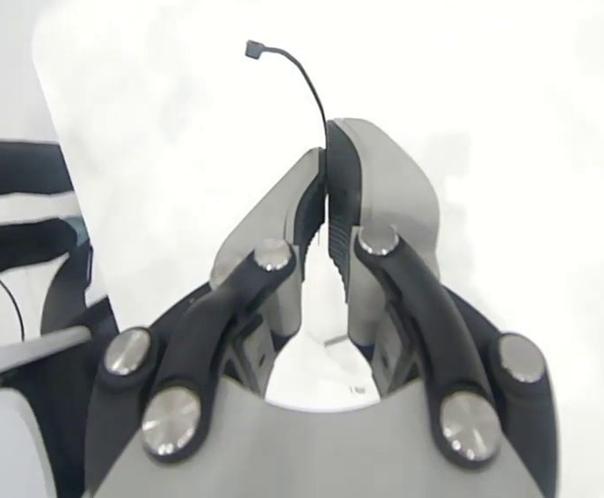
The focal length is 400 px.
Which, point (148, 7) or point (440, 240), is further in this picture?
point (148, 7)

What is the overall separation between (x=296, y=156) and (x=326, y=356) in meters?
0.160

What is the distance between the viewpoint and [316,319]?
33.8 centimetres

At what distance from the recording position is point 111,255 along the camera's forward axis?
0.410m

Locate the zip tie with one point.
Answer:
(308, 78)

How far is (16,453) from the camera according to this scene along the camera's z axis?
0.429 m

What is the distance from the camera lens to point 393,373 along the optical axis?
3.47 inches

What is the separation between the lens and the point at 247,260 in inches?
3.53

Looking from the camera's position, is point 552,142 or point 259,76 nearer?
point 552,142

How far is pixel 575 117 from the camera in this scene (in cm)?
23.3

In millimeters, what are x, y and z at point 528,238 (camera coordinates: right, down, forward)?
(153, -9, 262)

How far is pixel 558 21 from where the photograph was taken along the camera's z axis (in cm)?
22.2

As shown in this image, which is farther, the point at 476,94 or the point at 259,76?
the point at 259,76

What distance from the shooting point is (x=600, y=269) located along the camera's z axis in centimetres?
25.0

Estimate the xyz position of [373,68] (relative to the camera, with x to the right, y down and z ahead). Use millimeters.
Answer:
(55, -139, 277)

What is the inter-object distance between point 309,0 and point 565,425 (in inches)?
13.81

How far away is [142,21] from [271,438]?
0.405 meters
